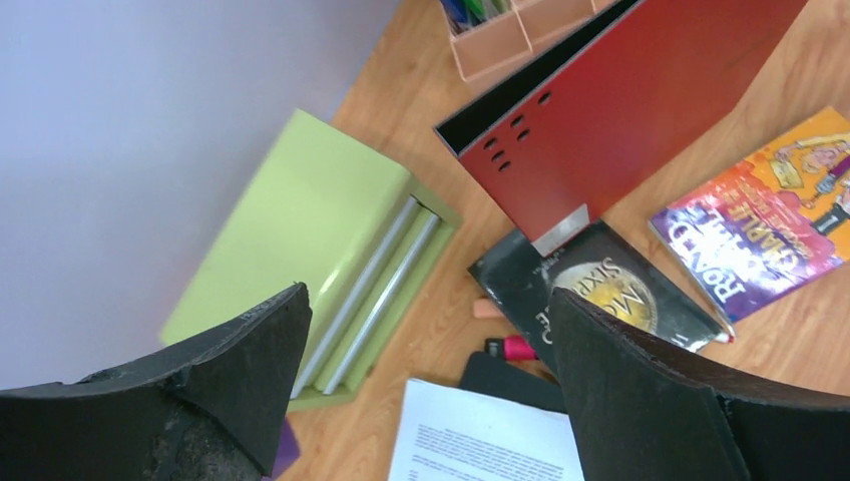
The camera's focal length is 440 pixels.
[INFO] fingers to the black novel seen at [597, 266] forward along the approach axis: 19.1 cm
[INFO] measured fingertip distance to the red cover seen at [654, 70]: 18.4 cm
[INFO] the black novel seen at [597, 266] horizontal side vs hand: Right
